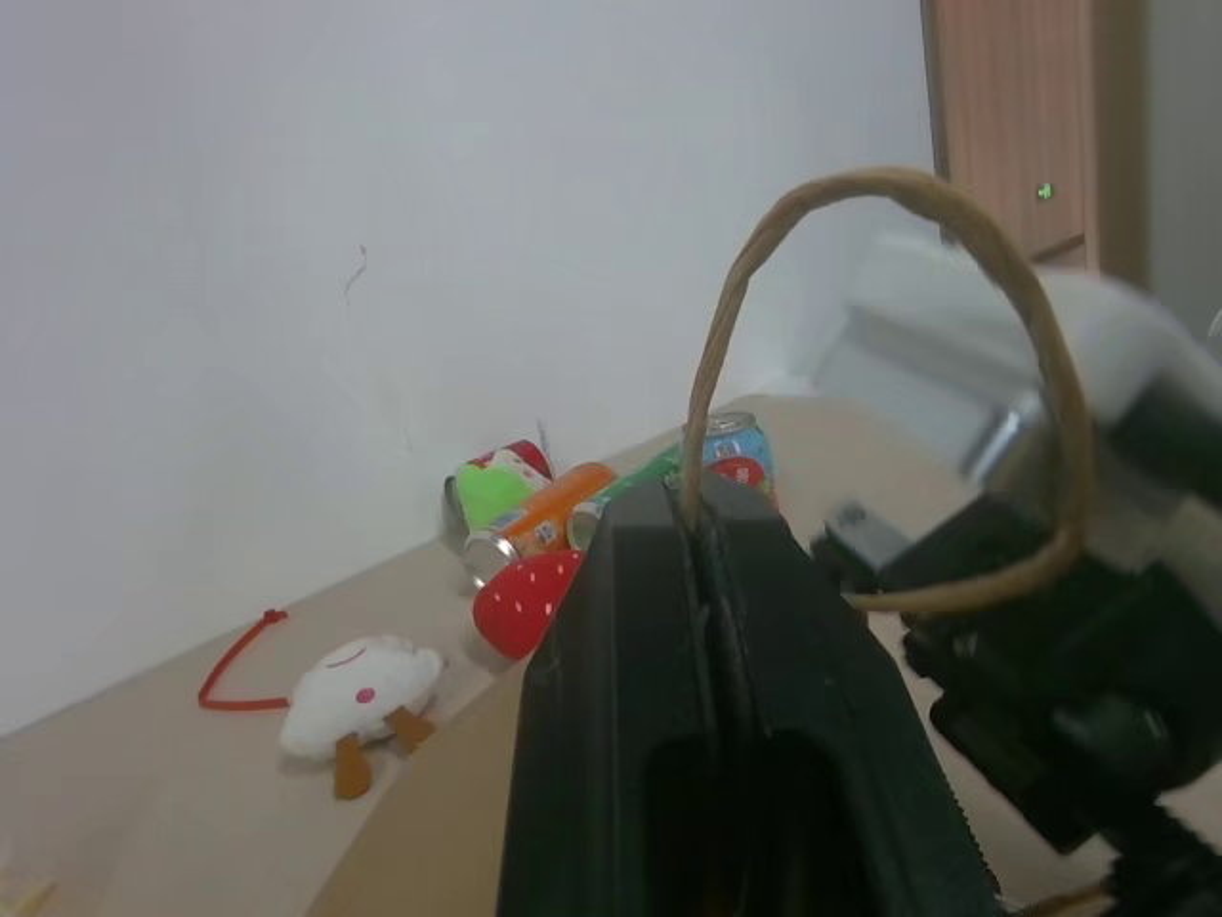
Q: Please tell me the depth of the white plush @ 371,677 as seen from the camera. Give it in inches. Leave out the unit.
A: 16.2
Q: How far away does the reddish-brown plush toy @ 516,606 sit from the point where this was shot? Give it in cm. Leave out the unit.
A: 44.4
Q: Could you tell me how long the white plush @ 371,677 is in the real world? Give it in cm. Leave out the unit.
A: 9.0
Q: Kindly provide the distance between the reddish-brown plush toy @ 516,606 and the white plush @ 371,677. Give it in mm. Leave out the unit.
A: 89
